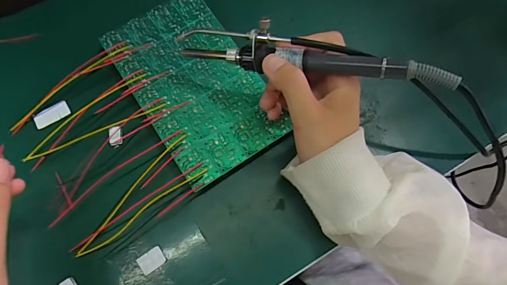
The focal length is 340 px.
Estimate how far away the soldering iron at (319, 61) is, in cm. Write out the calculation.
Edge pixels: (180, 54), (461, 77)
Actual size across the view ~ 19.7 cm
Size in the image = sqrt((461 - 180)**2 + (77 - 54)**2) = 282 px
Distance from the camera = focal length * actual size / size in the image = 340 * 19.7 / 282 = 23.8 cm
